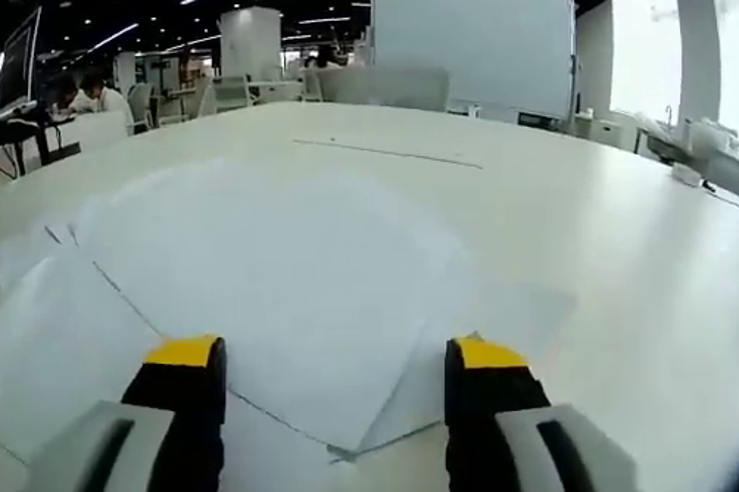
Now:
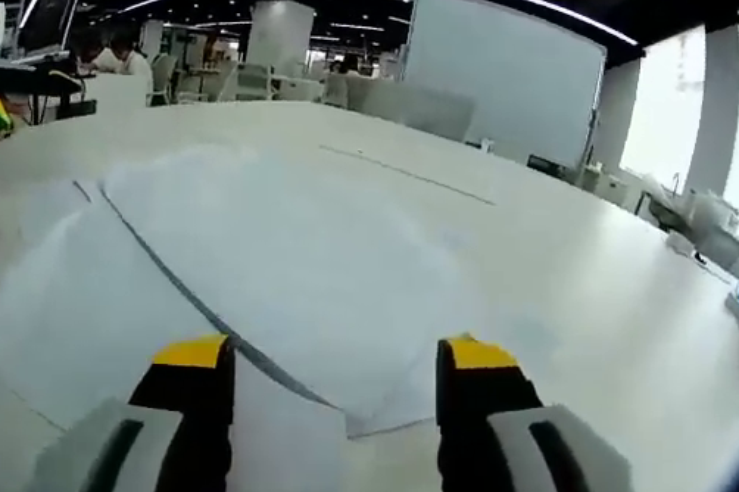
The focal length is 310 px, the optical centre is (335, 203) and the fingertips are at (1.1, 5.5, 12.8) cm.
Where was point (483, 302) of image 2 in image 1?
[485, 276]
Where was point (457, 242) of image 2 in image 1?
[449, 217]
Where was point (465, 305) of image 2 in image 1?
[466, 283]
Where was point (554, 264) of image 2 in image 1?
[555, 221]
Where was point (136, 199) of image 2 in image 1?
[103, 233]
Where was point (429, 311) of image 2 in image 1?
[423, 297]
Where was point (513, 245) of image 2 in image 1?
[506, 208]
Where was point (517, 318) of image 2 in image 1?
[524, 285]
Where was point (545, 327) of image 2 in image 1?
[553, 294]
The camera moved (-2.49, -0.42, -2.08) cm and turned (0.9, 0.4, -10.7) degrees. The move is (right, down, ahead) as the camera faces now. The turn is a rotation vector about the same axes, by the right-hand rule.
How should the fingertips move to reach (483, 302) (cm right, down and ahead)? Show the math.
Same point in image 1: (485, 276)
Lens distortion: too large to triangulate
Estimated depth: about 19.3 cm
Right of the camera: about 10.5 cm
Down from the camera: about 7.0 cm
From the fingertips = (right, down, depth) - fingertips = (10.5, 7.0, 19.3) - (1.1, 5.5, 12.8) = (9.4, 1.5, 6.5) cm
Between the fingers? no
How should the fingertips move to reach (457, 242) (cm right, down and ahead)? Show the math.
Same point in image 1: (449, 217)
Lens distortion: too large to triangulate
Estimated depth: about 27.5 cm
Right of the camera: about 11.5 cm
Down from the camera: about 3.7 cm
From the fingertips = (right, down, depth) - fingertips = (11.5, 3.7, 27.5) - (1.1, 5.5, 12.8) = (10.4, -1.8, 14.7) cm
Between the fingers? no
